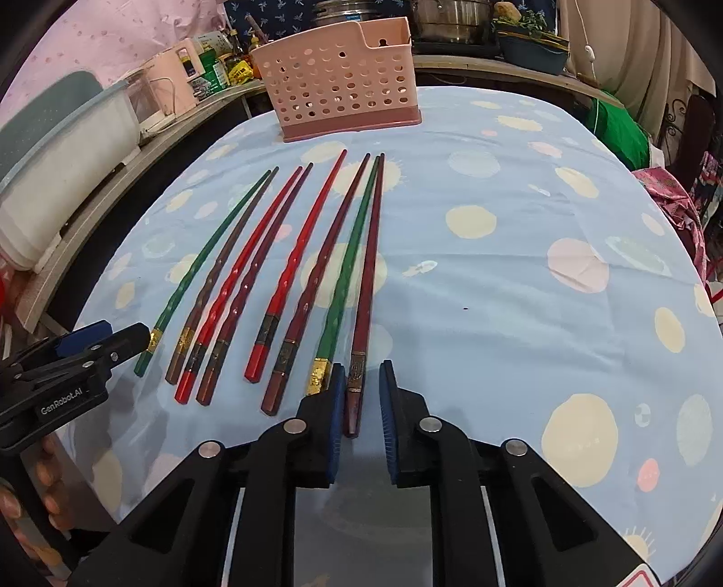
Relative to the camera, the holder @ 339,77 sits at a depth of 0.245 m.
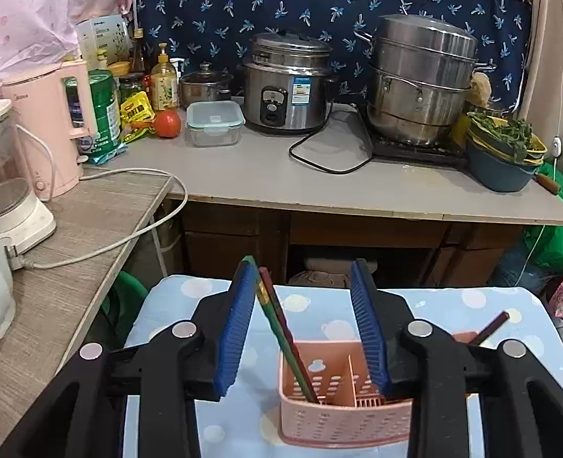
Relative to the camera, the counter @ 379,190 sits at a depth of 0.681 m.
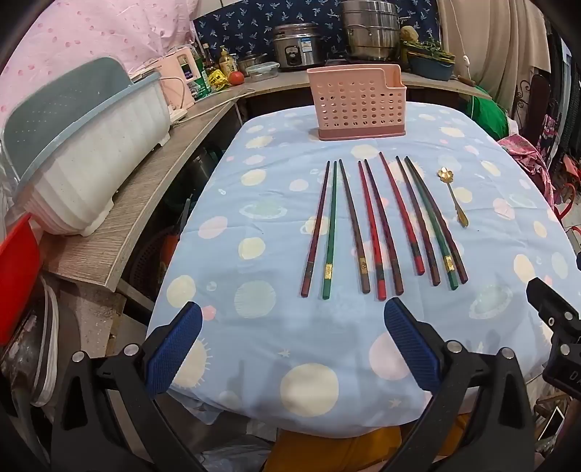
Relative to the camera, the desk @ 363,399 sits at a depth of 0.149 m.
